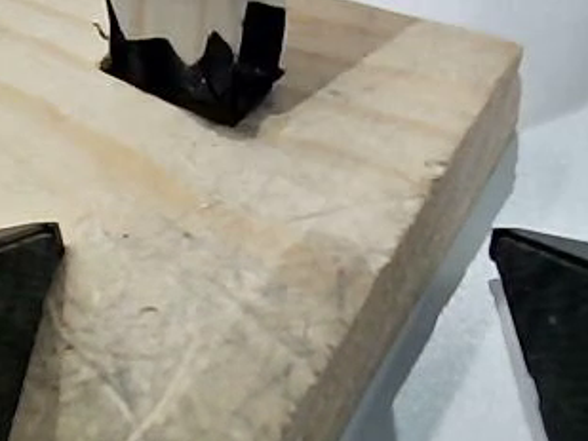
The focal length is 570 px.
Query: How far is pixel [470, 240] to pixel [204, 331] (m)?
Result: 0.059
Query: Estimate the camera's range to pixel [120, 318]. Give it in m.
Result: 0.087
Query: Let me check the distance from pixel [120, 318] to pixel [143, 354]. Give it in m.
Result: 0.008
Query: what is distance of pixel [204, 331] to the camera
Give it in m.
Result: 0.083
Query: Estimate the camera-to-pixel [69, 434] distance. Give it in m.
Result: 0.080
